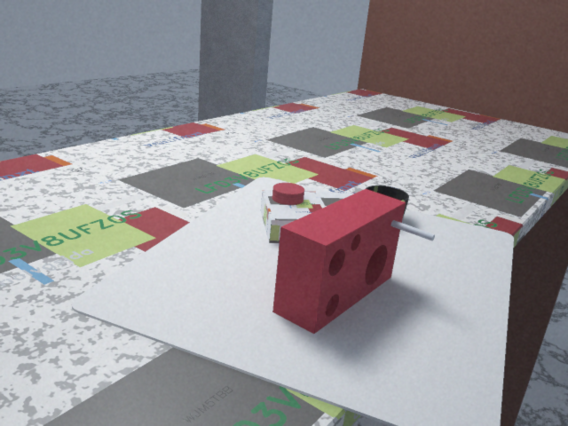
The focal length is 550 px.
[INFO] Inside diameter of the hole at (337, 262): 2.3 cm
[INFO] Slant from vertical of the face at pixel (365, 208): 90°
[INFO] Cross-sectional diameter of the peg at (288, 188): 3.6 cm
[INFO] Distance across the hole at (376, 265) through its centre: 3.9 cm
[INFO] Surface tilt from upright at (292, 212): 90°
